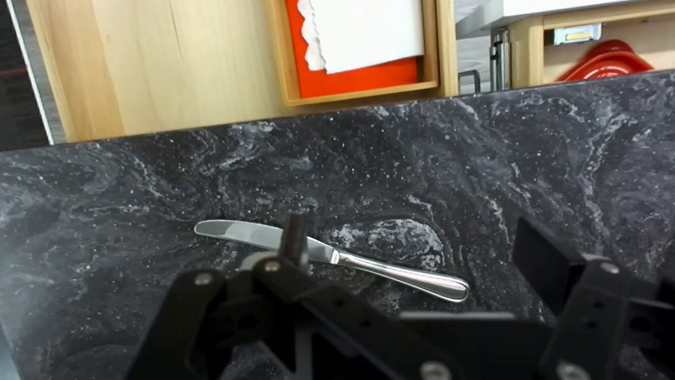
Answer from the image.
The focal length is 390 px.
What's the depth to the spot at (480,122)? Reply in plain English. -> The distance from the camera to the spot at (480,122) is 29.1 centimeters.
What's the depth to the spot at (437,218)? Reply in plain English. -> The distance from the camera to the spot at (437,218) is 31.0 centimeters.
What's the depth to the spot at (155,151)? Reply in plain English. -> The distance from the camera to the spot at (155,151) is 30.3 centimeters.
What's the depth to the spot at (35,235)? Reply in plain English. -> The distance from the camera to the spot at (35,235) is 32.3 centimeters.
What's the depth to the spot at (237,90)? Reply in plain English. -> The distance from the camera to the spot at (237,90) is 44.0 centimeters.
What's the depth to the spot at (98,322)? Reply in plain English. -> The distance from the camera to the spot at (98,322) is 34.2 centimeters.
